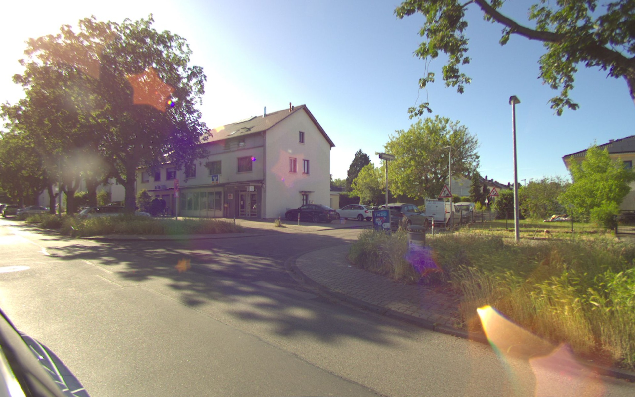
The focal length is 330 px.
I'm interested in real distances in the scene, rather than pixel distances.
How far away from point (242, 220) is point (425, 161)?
24.0m

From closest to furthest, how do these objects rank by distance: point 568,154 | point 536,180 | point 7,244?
point 7,244 → point 536,180 → point 568,154

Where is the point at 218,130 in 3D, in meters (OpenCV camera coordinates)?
(-10.91, -7.57, 38.15)

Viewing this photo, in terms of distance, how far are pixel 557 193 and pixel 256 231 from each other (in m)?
23.1

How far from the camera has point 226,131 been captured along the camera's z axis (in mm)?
35170

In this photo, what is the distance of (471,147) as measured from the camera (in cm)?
4308

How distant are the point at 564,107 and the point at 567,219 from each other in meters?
18.7

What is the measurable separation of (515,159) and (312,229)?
13.3 metres

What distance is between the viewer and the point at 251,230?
1955cm

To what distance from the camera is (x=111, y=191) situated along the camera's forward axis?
4944 cm

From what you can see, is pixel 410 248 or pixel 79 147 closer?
pixel 410 248

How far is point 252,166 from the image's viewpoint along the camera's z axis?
32.7 meters

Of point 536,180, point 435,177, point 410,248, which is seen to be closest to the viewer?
point 410,248

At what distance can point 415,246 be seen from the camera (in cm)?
615

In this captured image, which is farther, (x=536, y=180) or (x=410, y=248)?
(x=536, y=180)

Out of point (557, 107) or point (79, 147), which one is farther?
point (79, 147)

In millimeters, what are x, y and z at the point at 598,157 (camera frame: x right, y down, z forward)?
(21470, -2917, 24744)

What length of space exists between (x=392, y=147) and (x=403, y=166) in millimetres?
2962

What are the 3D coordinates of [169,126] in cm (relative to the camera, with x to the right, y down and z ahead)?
(-782, -375, 1808)

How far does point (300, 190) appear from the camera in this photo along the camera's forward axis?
30960 millimetres

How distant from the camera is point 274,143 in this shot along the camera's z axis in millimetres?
28466

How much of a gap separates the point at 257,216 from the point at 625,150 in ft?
107

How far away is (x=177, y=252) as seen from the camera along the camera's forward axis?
10427 millimetres
